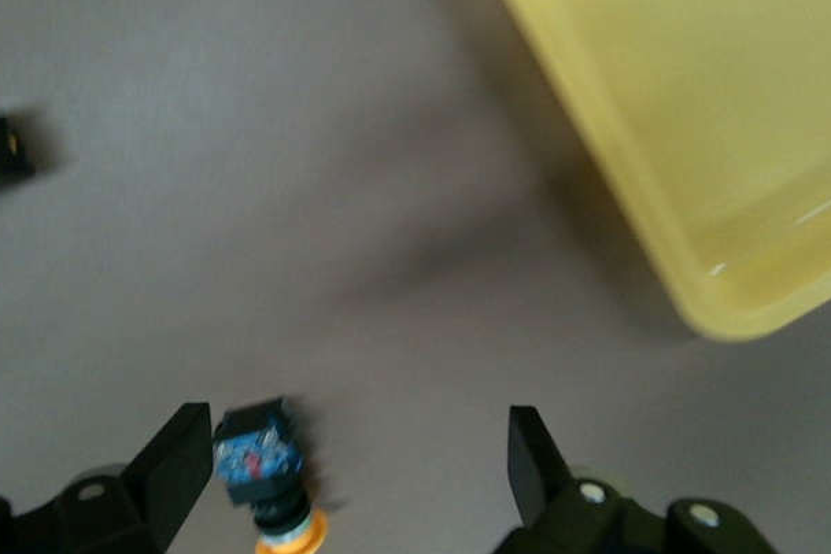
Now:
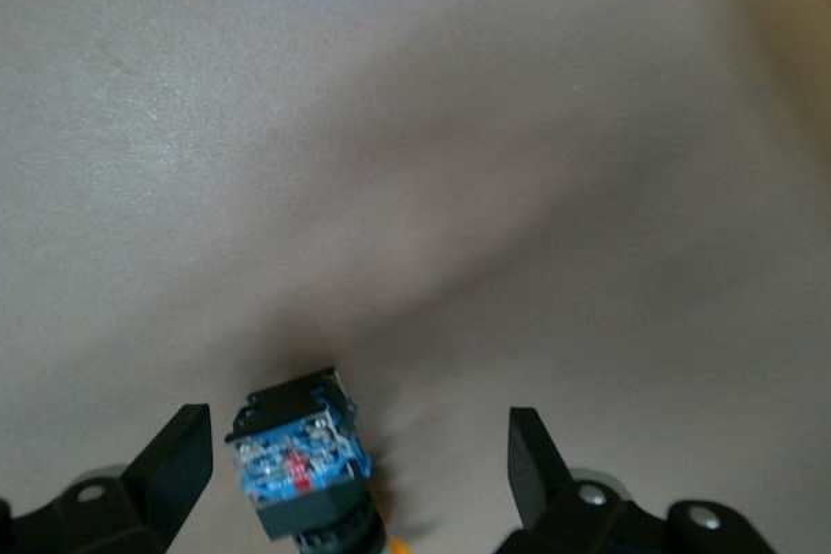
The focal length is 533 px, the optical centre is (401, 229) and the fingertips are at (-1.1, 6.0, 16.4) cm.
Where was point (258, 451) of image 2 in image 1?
[229, 450]
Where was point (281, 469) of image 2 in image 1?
[243, 463]
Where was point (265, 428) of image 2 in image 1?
[234, 436]
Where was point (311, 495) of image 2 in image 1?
[260, 481]
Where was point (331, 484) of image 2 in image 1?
[272, 475]
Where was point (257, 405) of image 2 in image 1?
[229, 420]
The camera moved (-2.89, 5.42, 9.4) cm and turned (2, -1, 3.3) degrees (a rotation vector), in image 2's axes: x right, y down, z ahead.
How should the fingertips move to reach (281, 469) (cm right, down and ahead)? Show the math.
In image 1: (243, 463)
Lens distortion: small, but the point shifts too little to triangulate reliably
Estimated depth ≈ 15.5 cm
Right of the camera = (x − centre x) × depth / focal length = (281 − 401) × 15.5 / 533 = -3.5 cm
Down from the camera = (y − centre y) × depth / focal length = (469 − 229) × 15.5 / 533 = 7.0 cm
Offset = (right, down, depth) − fingertips = (-3.5, 7.0, 15.5) − (-1.1, 6.0, 16.4) = (-2.4, 1.0, -0.9) cm
Between the fingers? maybe
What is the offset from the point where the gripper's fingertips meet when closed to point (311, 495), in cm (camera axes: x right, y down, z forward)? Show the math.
In image 1: (260, 481)
Lens distortion: small
Without the rotation = (260, 481) rotated by (-2, 1, -3.3) degrees = (283, 511)
Shift in x = 283 − 311 = -28 px
Pixels from centre = 283 − 401 = -118 px
Depth = (focal length × move right − pixels from centre × move ahead) / shift = (533 × (-2.89) − (-118) × 9.4) / (-28) = (-1540.37 − (-1109.2)) / (-28) = -431.17 / (-28) = 15.4 cm
Right of the camera = (x − centre x) × depth / focal length = (311 − 401) × 15.4 / 533 = -2.6 cm
Down from the camera = (y − centre y) × depth / focal length = (495 − 229) × 15.4 / 533 = 7.7 cm
Offset = (right, down, depth) − fingertips = (-2.6, 7.7, 15.4) − (-1.1, 6.0, 16.4) = (-1.5, 1.7, -1.0) cm
Between the fingers? maybe
